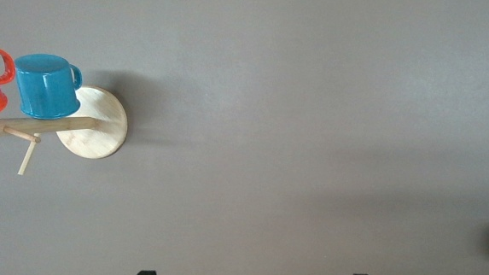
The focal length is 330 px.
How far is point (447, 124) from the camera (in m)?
0.595
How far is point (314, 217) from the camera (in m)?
0.625
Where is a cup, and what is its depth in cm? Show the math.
Pixel: (48, 86)
Edge pixels: (46, 54), (54, 118)
Size in pixels = √((54 - 46)² + (118 - 54)²) = 64 px
Physical size ≈ 8.9 cm
Distance = focal length · physical size / size in pixels = 330 · 8.9 / 64 = 45.9 cm
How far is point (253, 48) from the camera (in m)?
0.579
